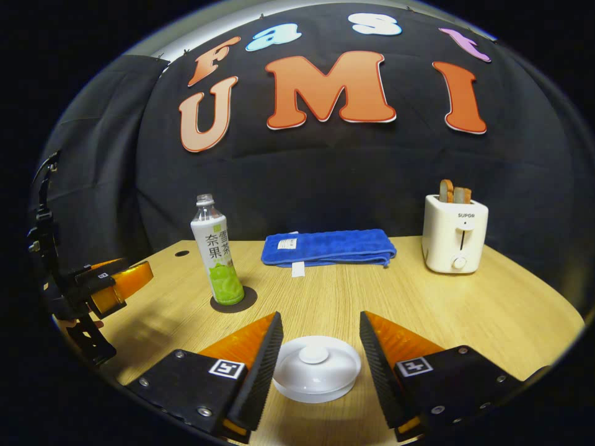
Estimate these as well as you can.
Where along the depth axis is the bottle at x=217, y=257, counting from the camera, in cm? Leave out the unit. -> 30.8
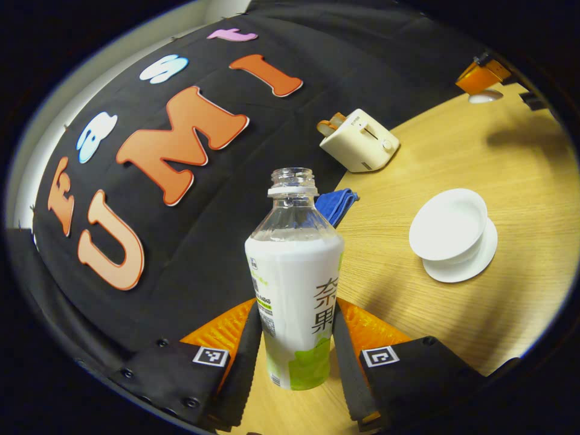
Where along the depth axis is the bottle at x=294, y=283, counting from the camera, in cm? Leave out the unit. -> 9.2
